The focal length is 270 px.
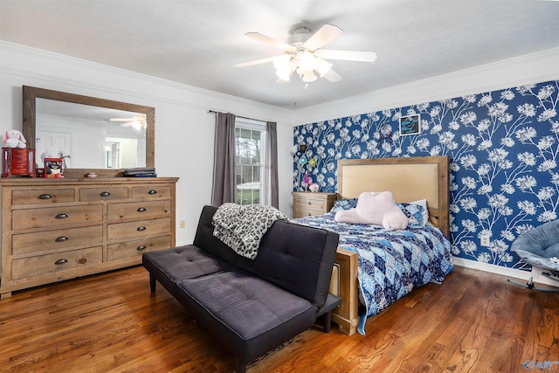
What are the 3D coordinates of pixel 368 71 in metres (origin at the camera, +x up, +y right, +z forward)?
(1.41, 1.08, 3.28)

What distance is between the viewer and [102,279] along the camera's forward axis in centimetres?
288

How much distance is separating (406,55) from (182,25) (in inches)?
88.9

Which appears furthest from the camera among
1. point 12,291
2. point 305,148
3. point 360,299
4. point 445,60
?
point 305,148

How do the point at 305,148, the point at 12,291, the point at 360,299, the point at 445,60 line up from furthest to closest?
the point at 305,148 → the point at 445,60 → the point at 12,291 → the point at 360,299

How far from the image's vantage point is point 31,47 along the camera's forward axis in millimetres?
2748

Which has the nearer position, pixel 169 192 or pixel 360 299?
pixel 360 299

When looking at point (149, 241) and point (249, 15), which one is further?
point (149, 241)

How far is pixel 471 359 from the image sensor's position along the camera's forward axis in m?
1.66

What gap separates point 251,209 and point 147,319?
1.18m

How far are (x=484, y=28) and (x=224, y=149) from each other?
3365 millimetres

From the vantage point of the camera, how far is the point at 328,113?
4.75m

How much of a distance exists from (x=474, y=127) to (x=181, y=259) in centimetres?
359

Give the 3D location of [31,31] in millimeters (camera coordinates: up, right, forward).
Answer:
(1402, -2253, 2438)

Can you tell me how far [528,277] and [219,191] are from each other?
395 cm

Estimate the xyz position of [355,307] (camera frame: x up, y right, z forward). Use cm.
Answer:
(-88, 56, 197)

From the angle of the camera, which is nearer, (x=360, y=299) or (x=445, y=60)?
(x=360, y=299)

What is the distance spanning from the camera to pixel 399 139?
389cm

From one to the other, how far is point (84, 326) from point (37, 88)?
2455 mm

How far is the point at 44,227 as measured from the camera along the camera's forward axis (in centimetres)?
257

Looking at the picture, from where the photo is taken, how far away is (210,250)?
2592mm

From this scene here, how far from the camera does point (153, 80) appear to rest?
3.60 metres

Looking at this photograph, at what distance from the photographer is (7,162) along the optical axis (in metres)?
2.58
